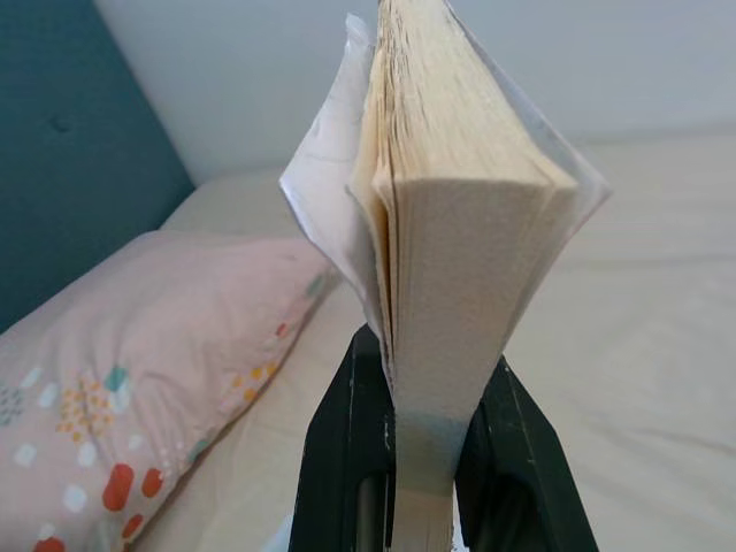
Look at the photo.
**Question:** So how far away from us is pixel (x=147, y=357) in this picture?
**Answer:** Around 491 mm.

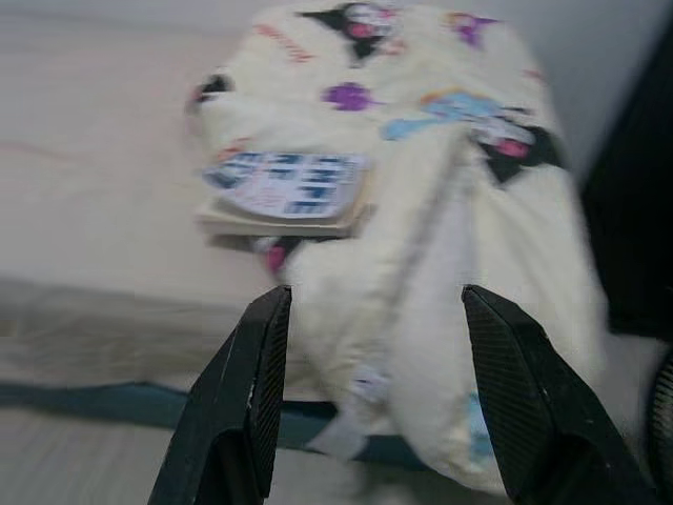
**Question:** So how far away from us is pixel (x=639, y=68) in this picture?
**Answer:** Around 1003 mm.

